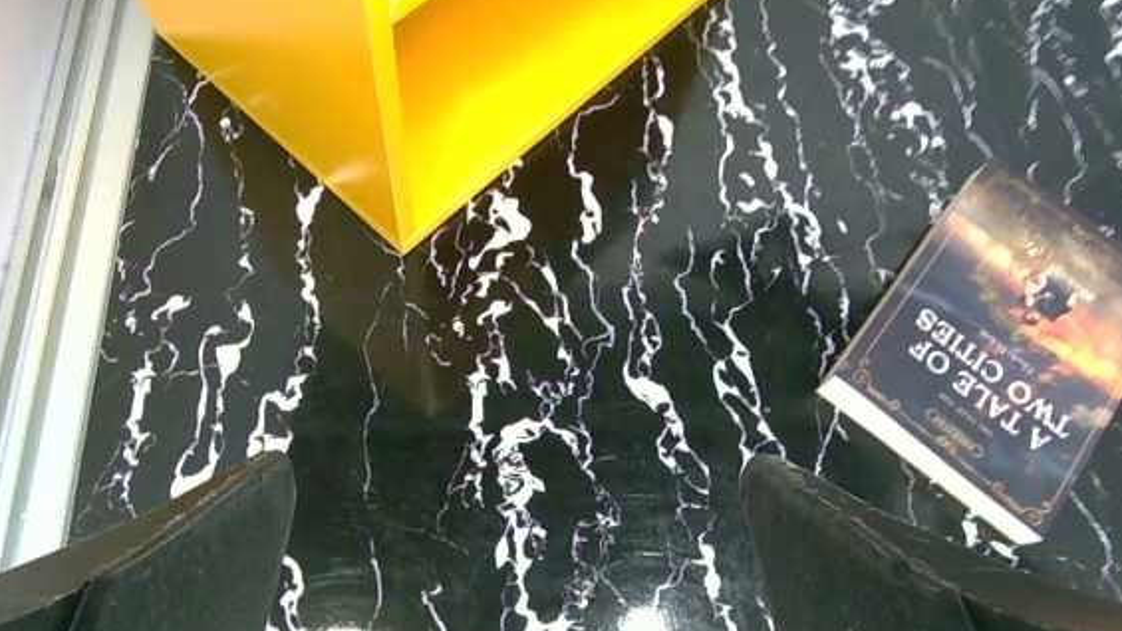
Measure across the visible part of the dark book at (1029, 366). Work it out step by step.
Physical size ~ 14.6 cm
Opposite edges: (899, 276), (1106, 420)
Size in the image = sqrt((1106 - 899)**2 + (420 - 276)**2) = 252 px
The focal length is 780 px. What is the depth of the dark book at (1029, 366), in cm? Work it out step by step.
Depth = focal length * physical size / size in the image = 780 * 14.6 / 252 = 45.2 cm
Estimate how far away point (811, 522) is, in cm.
11.7
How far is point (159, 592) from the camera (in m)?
0.093
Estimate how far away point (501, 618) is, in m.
0.408
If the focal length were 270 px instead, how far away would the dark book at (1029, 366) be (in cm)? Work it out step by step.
Depth = focal length * physical size / size in the image = 270 * 14.6 / 252 = 15.6 cm
